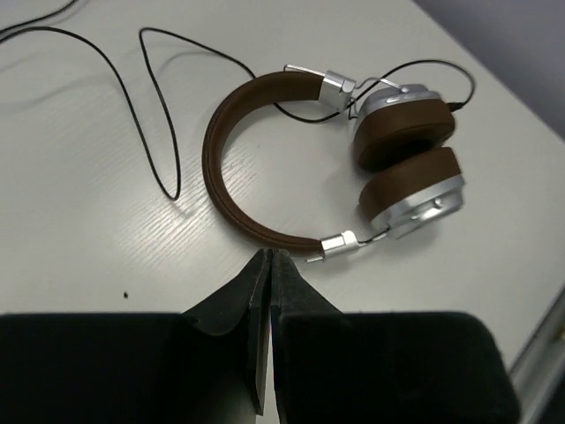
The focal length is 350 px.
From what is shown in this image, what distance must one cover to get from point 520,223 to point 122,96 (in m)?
0.36

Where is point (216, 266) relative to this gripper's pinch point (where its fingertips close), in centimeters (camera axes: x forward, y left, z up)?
(10.9, 4.5, -2.1)

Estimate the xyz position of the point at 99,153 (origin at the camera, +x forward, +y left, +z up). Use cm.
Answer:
(26.3, 14.2, 4.9)

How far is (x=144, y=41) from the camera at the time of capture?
289 millimetres

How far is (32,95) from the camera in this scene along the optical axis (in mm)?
264

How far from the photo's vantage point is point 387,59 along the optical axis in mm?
324

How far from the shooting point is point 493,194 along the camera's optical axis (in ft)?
1.02

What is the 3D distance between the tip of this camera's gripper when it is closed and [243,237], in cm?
12.0

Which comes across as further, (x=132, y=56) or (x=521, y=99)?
(x=521, y=99)

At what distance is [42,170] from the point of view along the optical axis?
25.3cm

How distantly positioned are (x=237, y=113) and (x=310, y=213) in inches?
3.84

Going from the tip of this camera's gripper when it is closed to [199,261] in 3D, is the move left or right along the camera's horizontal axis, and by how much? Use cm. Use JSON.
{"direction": "left", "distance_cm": 5.8}

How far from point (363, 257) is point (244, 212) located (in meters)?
0.10

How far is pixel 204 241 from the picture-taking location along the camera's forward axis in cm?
26.1

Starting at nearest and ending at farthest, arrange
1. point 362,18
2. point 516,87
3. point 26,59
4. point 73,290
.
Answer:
1. point 73,290
2. point 26,59
3. point 362,18
4. point 516,87

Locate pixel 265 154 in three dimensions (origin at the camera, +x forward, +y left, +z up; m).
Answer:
(0.284, 0.016, 0.051)

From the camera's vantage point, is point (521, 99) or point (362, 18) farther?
point (521, 99)

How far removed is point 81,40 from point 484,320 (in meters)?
0.40

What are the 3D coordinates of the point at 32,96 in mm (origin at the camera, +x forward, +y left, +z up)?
(264, 195, 93)

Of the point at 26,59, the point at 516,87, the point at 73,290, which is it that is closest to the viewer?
the point at 73,290

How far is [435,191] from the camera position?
0.23 metres

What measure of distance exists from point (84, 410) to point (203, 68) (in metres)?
0.30

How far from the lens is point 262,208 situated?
27.3 centimetres

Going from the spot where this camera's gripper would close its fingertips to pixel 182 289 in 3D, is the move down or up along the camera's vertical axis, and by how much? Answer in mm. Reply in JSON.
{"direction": "down", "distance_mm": 36}

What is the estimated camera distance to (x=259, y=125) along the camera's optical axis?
0.946ft

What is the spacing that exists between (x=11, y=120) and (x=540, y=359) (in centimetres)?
45.9

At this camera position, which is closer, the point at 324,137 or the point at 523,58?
the point at 324,137
